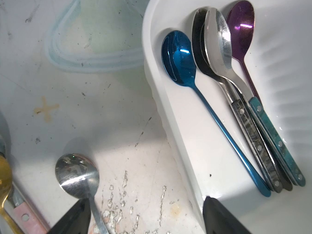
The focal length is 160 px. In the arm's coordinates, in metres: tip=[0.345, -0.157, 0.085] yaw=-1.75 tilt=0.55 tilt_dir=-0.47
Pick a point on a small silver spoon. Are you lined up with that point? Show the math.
Small silver spoon: at (75, 175)
Spot straight below the gripper: (135, 162)
Gap right in the picture ≈ -0.055 m
Gap up in the picture ≈ -0.003 m
Picture right, in the arm's axes = (cos(yaw), sin(yaw)) = (cos(-1.75), sin(-1.75)) = (-0.178, -0.984)
Picture up, in the arm's axes = (-sin(yaw), cos(yaw)) = (0.984, -0.178)
Move = gap right × picture right + gap up × picture up = -0.055 × (-0.178, -0.984) + (-0.003) × (0.984, -0.178) = (0.007, 0.055) m
New position = tip + move = (0.345, -0.157) + (0.007, 0.055) = (0.352, -0.102) m
Length of the move = √(0.007² + 0.055²) = 0.055 m
Lined up (within 0.02 m)? 0.055 ≥ 0.02, so no
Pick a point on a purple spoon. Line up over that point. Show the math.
Purple spoon: at (241, 27)
Spot straight below the gripper: (135, 162)
Gap right in the picture ≈ 0.109 m
Gap up in the picture ≈ 0.134 m
Picture right, in the arm's axes = (cos(yaw), sin(yaw)) = (cos(-1.75), sin(-1.75)) = (-0.178, -0.984)
Picture up, in the arm's axes = (-sin(yaw), cos(yaw)) = (0.984, -0.178)
Move = gap right × picture right + gap up × picture up = 0.109 × (-0.178, -0.984) + 0.134 × (0.984, -0.178) = (0.112, -0.131) m
New position = tip + move = (0.345, -0.157) + (0.112, -0.131) = (0.457, -0.288) m
Length of the move = √(0.112² + (-0.131)²) = 0.172 m
Already lined up (within 0.02 m)? 0.172 ≥ 0.02, so no
